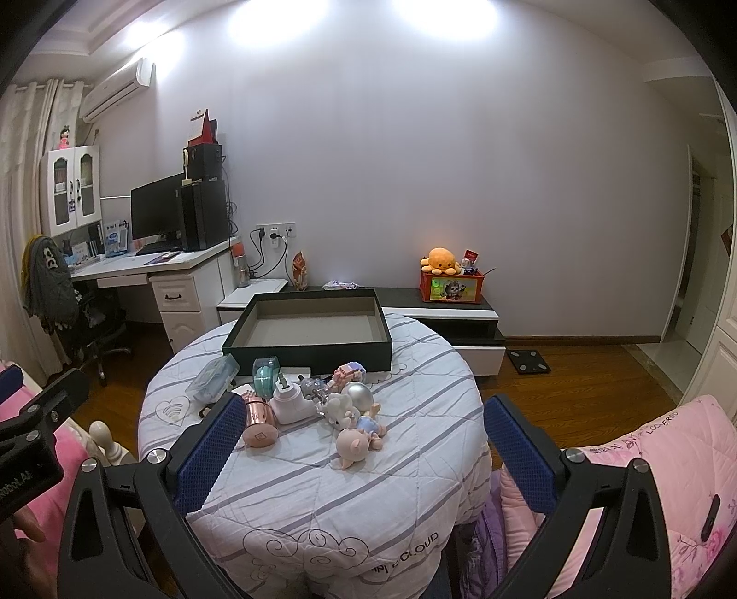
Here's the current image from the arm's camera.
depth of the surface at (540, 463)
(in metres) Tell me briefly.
I'd say 0.06 m.
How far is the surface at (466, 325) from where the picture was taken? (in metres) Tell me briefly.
I'd estimate 1.38 m.
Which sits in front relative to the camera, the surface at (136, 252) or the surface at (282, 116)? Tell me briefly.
Closer: the surface at (282, 116)
